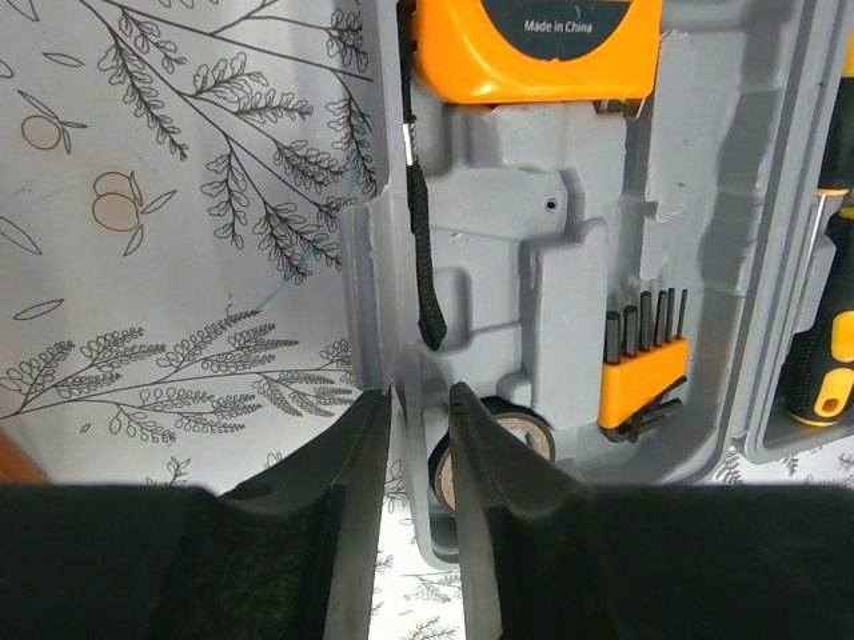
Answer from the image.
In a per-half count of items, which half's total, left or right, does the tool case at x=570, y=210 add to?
Right.
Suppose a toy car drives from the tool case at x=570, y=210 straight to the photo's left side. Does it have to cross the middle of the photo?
Yes.
